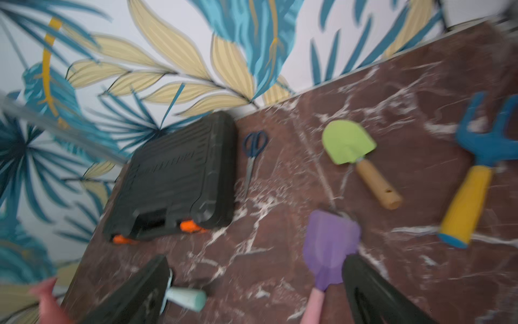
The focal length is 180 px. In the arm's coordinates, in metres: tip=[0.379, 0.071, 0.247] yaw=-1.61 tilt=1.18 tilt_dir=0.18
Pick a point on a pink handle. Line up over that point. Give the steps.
Pink handle: pixel (313, 308)
Going straight down, the gripper lands at: (330, 294)
Error right in the image ≈ -0.024 m
Error up in the image ≈ -0.015 m
Image right, in the arm's axes = (cos(yaw), sin(yaw)) = (cos(-1.61), sin(-1.61)) = (-0.039, -0.999)
Image up, in the arm's axes = (-sin(yaw), cos(yaw)) = (0.999, -0.039)
Move = error right × image right + error up × image up = -0.024 × (-0.039, -0.999) + (-0.015) × (0.999, -0.039) = (-0.014, 0.025) m
Target = tip + move = (0.379, 0.071) + (-0.014, 0.025) = (0.365, 0.096) m
Length of the move = √((-0.014)² + 0.025²) = 0.029 m
Already lined up (within 0.02 m)? 0.029 ≥ 0.02, so no
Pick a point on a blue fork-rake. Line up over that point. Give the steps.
Blue fork-rake: pixel (466, 216)
Going straight down, the gripper lands at: (330, 294)
Error right in the image ≈ 0.176 m
Error up in the image ≈ 0.066 m
Image right, in the arm's axes = (cos(yaw), sin(yaw)) = (cos(-1.61), sin(-1.61)) = (-0.039, -0.999)
Image up, in the arm's axes = (-sin(yaw), cos(yaw)) = (0.999, -0.039)
Move = error right × image right + error up × image up = 0.176 × (-0.039, -0.999) + 0.066 × (0.999, -0.039) = (0.059, -0.178) m
Target = tip + move = (0.379, 0.071) + (0.059, -0.178) = (0.438, -0.107) m
Length of the move = √(0.059² + (-0.178)²) = 0.188 m
Already lined up (within 0.02 m)? 0.188 ≥ 0.02, so no
